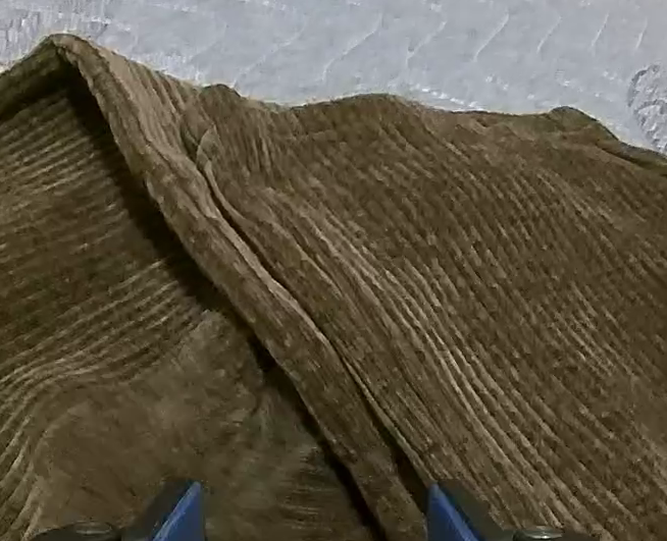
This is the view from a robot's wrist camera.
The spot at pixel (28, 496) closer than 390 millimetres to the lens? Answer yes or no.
Yes.
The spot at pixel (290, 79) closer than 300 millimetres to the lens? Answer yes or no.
No.
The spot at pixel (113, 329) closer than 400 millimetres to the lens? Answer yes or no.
Yes.
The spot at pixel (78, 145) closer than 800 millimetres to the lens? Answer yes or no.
Yes.
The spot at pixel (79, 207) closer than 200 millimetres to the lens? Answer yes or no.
No.
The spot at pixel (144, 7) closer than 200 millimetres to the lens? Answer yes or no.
No.
